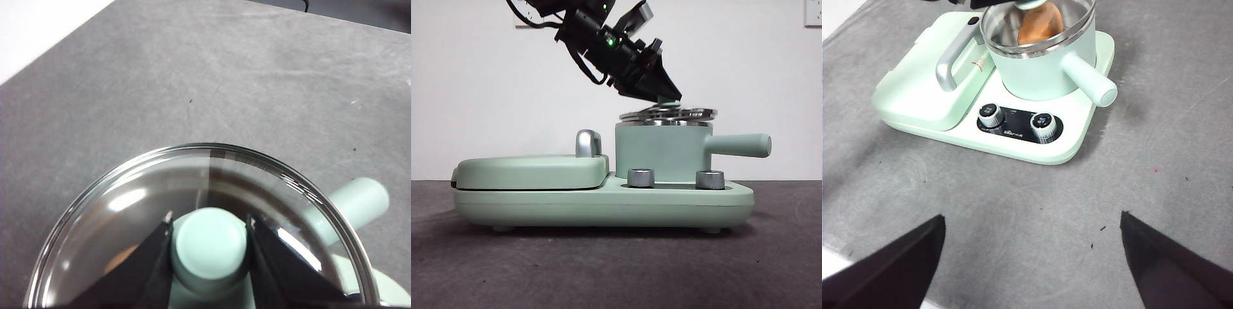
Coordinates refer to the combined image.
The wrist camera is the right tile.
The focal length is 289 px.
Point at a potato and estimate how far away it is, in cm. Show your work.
Position in the image: (1040, 22)
Endpoints: (1018, 33), (1060, 12)
Span in pixels = √((1060 - 1018)² + (33 - 12)²) = 47 px
Actual span ≈ 6.3 cm
Distance from the camera = focal length · actual span / span in pixels = 289 · 6.3 / 47 = 38.7 cm
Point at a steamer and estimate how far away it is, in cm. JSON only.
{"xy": [1043, 61], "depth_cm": 36.5}
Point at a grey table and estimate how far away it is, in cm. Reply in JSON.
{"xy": [1015, 212], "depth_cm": 40.0}
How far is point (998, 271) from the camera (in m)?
0.36
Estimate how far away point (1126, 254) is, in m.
0.12
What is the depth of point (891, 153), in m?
0.52
